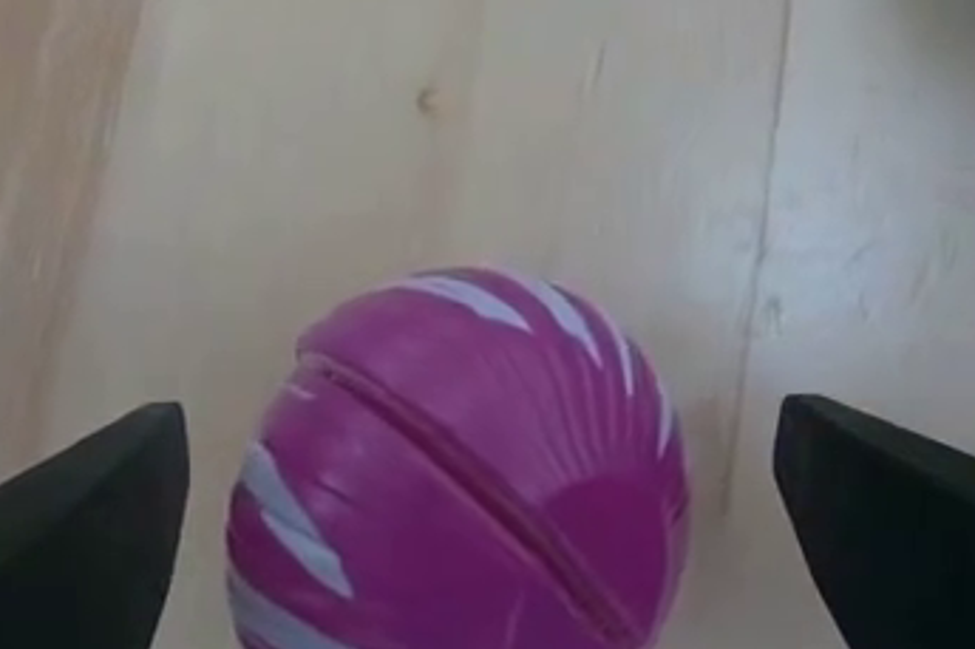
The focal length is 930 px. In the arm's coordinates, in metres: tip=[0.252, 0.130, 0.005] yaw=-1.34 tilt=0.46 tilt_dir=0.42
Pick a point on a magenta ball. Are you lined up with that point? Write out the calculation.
Magenta ball: at (460, 500)
Where the gripper would land: (486, 431)
Gap right in the image: about -0.002 m
Gap up in the image: about -0.004 m
Image right, in the arm's axes = (cos(yaw), sin(yaw)) = (cos(-1.34), sin(-1.34)) = (0.229, -0.973)
Image up, in the arm's axes = (-sin(yaw), cos(yaw)) = (0.973, 0.229)
Move = gap right * image right + gap up * image up = -0.002 * (0.229, -0.973) + (-0.004) * (0.973, 0.229) = (-0.004, 0.001) m
Goal = tip + move = (0.252, 0.130) + (-0.004, 0.001) = (0.248, 0.131) m
Length of the move = sqrt((-0.004)^2 + 0.001^2) = 0.004 m
Lined up (within 0.02 m)? 0.004 < 0.02, so yes
